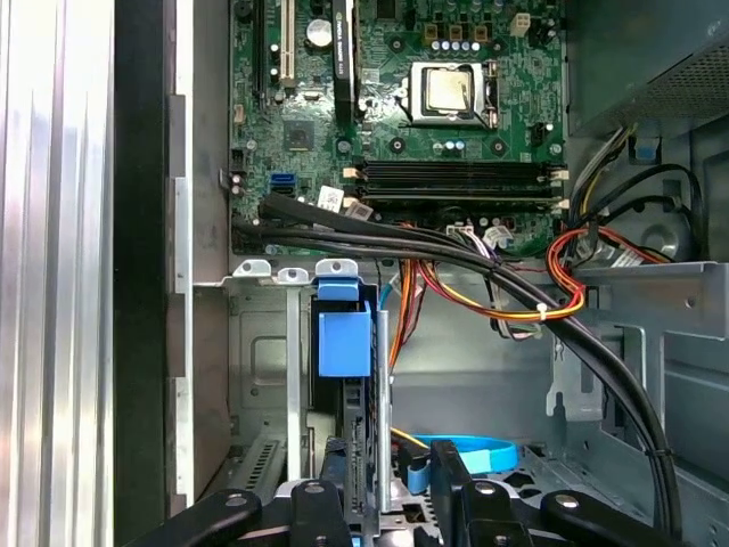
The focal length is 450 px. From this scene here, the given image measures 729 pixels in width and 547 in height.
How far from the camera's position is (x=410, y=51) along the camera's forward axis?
1.089 ft

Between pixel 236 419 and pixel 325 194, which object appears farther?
pixel 236 419

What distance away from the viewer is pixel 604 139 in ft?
1.13

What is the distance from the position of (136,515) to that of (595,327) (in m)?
0.28

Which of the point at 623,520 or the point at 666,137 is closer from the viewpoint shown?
the point at 623,520

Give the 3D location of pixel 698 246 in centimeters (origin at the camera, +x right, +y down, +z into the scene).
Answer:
(25.2, -2.5, 33.6)

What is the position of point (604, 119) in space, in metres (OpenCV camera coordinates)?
(0.168, -0.112, 0.313)

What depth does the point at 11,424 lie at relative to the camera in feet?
1.08

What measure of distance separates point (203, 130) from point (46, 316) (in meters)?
0.19

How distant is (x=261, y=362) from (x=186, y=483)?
6.51 inches

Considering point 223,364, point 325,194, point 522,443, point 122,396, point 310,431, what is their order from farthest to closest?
point 522,443 > point 223,364 > point 325,194 > point 310,431 > point 122,396

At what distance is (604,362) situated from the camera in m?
0.24

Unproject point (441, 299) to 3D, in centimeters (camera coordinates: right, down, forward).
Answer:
(5.9, 1.5, 34.6)

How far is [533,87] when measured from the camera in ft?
1.10

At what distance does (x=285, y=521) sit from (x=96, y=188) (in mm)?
322

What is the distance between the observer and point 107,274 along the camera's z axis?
333 mm

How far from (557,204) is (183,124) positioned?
0.824 ft

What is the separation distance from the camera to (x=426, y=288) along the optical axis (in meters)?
0.35

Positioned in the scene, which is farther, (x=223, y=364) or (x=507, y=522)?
(x=223, y=364)

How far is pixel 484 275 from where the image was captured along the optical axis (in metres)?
0.27

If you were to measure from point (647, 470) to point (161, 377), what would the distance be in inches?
10.10

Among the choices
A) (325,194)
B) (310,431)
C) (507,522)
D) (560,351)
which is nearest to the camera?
(507,522)

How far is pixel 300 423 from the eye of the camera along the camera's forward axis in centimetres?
18.7
